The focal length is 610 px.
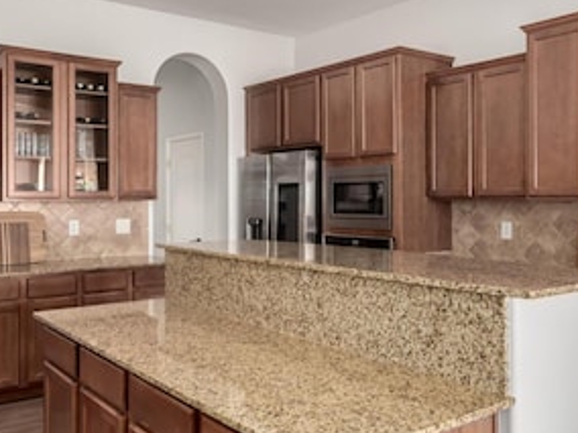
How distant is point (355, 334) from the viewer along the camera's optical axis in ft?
6.77

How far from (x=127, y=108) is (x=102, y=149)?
388 millimetres

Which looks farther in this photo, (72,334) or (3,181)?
(3,181)

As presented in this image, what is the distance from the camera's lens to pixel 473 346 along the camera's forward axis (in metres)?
1.69

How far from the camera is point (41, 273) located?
13.6 feet

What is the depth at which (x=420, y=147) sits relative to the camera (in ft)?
15.0

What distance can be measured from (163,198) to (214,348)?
563 centimetres

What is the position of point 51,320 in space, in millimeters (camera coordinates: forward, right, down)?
(2636, -1029, 447)

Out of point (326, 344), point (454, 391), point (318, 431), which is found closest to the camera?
point (318, 431)

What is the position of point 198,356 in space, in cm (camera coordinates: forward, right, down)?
(207, -31, 47)

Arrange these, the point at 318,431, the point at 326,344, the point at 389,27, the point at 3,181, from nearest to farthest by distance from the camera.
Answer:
the point at 318,431 → the point at 326,344 → the point at 3,181 → the point at 389,27

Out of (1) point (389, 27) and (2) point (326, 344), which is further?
(1) point (389, 27)

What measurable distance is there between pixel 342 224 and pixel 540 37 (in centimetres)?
199

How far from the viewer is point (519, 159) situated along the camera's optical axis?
397 centimetres

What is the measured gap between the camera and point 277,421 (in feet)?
4.77

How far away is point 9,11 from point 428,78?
10.6 feet

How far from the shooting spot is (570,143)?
3641mm

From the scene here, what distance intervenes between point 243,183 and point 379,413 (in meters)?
4.43

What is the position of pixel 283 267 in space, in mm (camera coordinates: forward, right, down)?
(2383, -21, 196)

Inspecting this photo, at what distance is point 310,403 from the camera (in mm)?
1588

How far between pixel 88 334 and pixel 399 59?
10.0ft

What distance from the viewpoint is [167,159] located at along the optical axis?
24.8 ft

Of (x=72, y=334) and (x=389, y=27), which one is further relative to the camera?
(x=389, y=27)
